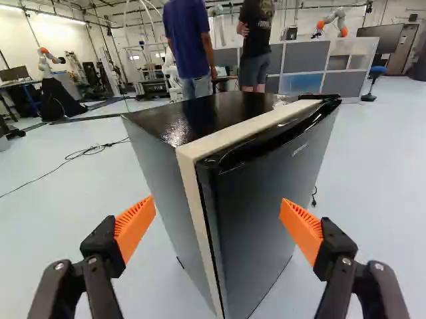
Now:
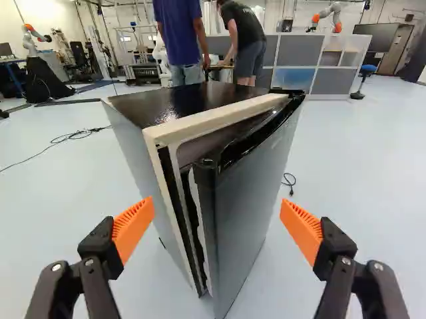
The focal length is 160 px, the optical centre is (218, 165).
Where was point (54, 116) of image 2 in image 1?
[68, 133]
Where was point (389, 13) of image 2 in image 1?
[392, 15]
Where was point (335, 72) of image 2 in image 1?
[343, 75]
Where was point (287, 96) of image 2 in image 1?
[320, 101]
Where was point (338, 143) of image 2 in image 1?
[356, 147]
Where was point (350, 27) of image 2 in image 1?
[354, 31]
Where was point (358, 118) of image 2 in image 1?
[373, 120]
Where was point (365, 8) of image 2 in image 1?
[367, 12]
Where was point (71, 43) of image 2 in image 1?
[83, 64]
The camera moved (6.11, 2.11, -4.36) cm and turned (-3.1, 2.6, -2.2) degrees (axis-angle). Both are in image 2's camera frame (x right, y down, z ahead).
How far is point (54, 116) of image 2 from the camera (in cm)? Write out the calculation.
In image 1: (68, 133)
Lens distortion: too large to triangulate
Depth ≈ 290.5 cm
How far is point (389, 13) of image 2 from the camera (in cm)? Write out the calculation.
In image 1: (392, 15)
Lens distortion: too large to triangulate
Depth ≈ 555.1 cm
